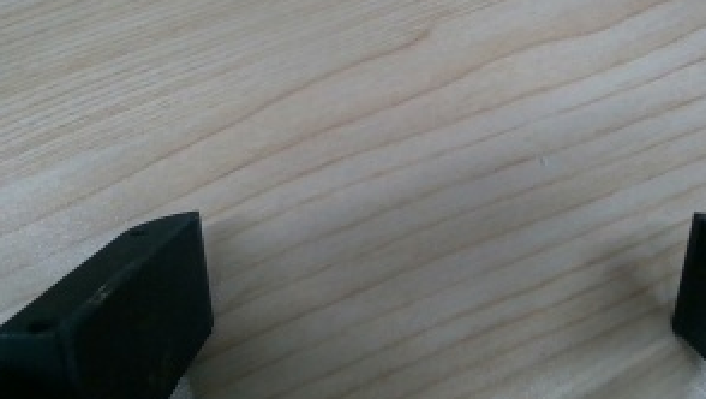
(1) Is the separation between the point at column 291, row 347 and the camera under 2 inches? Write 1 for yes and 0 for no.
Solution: 0
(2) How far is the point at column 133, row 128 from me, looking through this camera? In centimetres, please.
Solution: 13.4 centimetres.
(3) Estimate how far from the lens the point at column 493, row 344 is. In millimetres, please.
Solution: 113 millimetres.
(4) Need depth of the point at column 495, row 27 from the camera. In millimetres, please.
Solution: 140 millimetres.
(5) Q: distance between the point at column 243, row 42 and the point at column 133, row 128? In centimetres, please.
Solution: 3.6 centimetres.
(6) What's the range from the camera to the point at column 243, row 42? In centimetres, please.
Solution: 14.2 centimetres.
